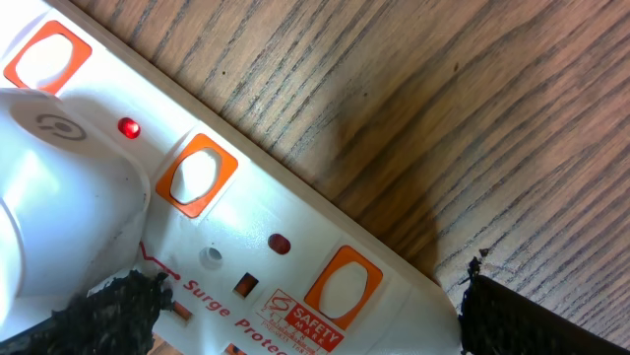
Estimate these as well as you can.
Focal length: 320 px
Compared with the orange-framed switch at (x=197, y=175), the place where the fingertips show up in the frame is lower.
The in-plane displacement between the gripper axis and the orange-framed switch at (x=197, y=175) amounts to 3 cm left and 3 cm up.
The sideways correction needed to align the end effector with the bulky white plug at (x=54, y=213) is 5 cm left.
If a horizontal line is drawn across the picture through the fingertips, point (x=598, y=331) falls below it.
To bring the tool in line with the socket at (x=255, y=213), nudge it left.
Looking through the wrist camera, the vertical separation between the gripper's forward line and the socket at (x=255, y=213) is 2 cm up.
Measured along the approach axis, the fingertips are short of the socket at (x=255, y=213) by 1 cm.
